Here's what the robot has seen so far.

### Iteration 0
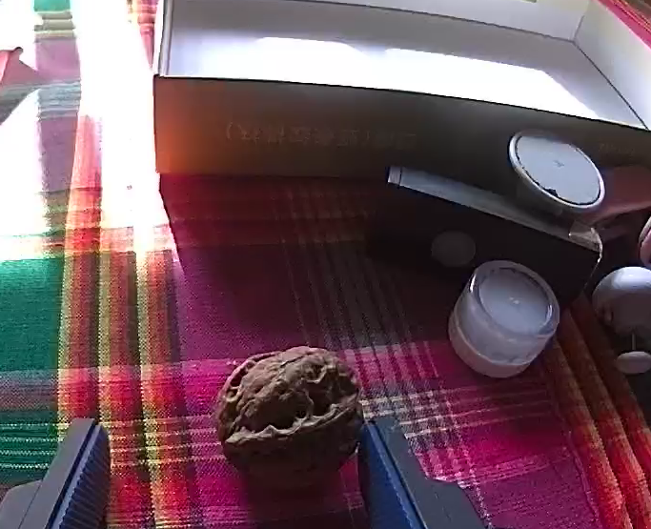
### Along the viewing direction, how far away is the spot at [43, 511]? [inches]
3.1 in


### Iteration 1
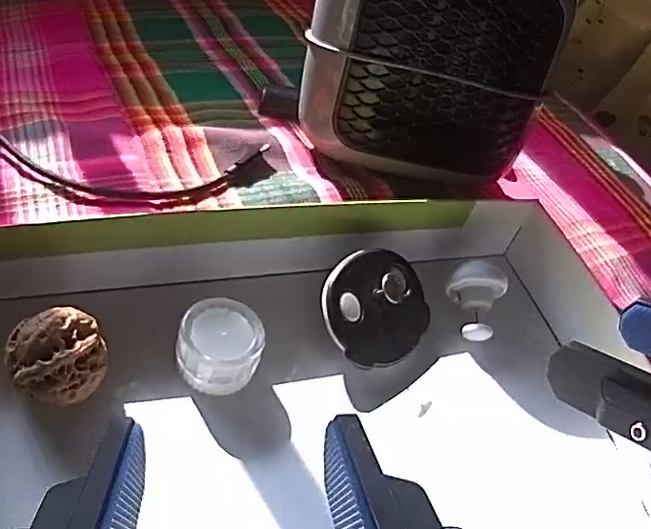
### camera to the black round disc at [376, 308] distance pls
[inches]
8.1 in


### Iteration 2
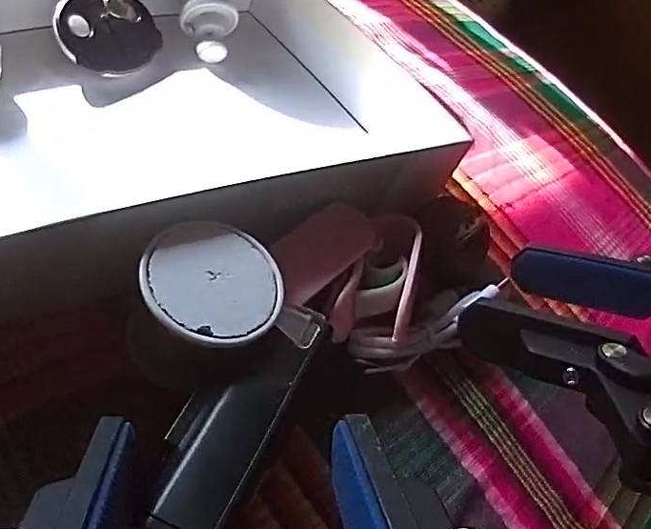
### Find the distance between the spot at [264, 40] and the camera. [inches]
10.4 in

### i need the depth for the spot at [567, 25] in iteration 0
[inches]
12.2 in


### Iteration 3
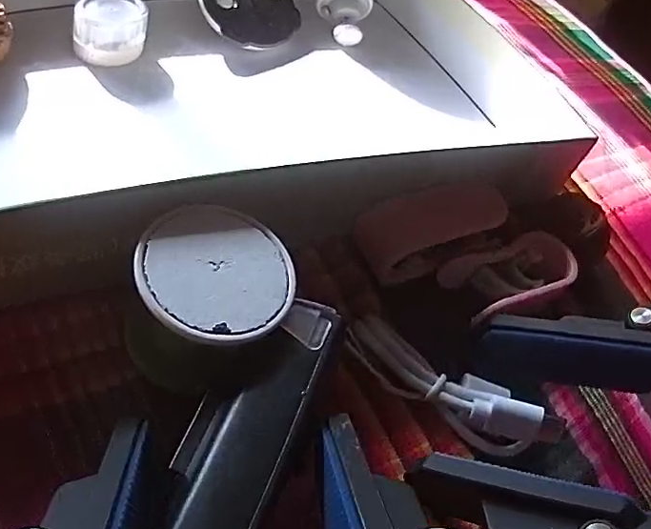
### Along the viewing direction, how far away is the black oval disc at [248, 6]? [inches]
8.5 in

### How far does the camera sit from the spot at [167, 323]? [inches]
4.2 in

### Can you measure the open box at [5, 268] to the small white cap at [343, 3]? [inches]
7.5 in


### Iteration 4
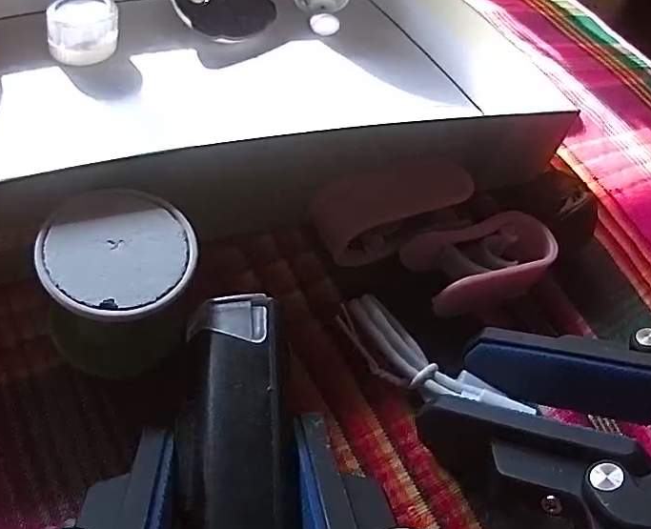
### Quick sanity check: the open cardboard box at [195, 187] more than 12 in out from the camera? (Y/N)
N

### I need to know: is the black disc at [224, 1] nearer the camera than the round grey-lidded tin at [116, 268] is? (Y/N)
N

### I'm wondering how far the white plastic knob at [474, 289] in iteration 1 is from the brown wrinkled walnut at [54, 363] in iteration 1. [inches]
6.1 in


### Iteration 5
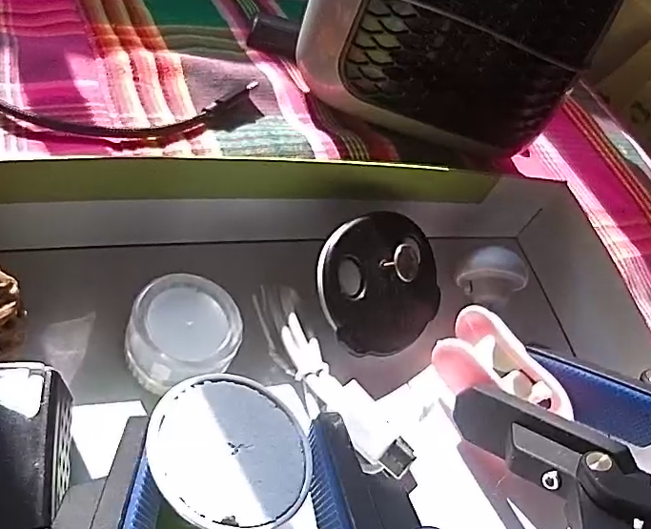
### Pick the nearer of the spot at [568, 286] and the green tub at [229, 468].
The green tub at [229, 468]

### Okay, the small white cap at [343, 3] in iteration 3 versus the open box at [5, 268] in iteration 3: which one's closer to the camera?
The open box

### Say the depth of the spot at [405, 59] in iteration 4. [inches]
9.7 in

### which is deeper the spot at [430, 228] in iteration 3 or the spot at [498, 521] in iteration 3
The spot at [430, 228] in iteration 3

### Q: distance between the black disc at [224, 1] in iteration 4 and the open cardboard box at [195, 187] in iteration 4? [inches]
4.7 in

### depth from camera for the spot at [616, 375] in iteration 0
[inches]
6.3 in

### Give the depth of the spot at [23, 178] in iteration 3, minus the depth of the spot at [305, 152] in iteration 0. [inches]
-1.1 in

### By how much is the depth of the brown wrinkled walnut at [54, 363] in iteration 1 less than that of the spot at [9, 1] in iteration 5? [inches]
2.6 in

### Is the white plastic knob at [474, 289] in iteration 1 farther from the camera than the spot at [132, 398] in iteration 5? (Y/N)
Y

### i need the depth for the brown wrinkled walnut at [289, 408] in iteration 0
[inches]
4.4 in

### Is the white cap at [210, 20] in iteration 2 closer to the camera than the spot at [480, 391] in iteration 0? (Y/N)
N

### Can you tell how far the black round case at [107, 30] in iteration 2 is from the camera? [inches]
8.0 in

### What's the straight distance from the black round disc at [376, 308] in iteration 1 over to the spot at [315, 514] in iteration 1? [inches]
2.9 in

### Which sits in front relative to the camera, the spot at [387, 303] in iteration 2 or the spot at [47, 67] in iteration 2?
The spot at [387, 303] in iteration 2

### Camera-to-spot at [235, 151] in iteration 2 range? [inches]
8.1 in

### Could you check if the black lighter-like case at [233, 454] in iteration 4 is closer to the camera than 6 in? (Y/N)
Y

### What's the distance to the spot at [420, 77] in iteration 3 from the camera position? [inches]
9.8 in

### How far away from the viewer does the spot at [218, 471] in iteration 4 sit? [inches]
3.9 in

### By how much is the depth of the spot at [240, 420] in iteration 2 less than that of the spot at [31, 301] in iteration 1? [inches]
2.6 in

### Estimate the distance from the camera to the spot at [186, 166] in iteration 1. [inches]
10.2 in

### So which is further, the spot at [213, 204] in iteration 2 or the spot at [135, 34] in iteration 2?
The spot at [135, 34] in iteration 2

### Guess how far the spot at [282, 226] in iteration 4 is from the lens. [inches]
6.6 in

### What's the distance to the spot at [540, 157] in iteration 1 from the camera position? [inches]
14.2 in

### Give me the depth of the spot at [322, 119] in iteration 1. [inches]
10.3 in

